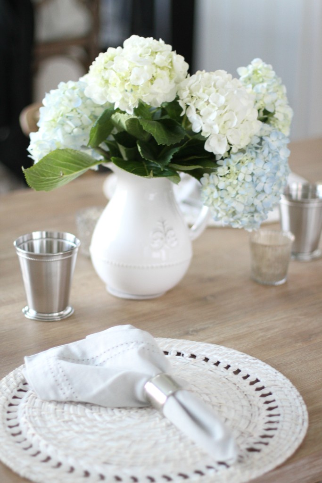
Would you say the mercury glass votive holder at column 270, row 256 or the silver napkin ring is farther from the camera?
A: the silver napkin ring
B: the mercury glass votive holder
B

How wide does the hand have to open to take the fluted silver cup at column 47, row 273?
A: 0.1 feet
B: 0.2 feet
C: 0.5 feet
B

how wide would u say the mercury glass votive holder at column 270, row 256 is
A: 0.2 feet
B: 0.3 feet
A

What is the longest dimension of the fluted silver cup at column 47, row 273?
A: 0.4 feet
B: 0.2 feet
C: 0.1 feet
A

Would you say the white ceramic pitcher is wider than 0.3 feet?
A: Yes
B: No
A

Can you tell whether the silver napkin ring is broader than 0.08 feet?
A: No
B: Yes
B

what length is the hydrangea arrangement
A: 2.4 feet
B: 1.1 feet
B

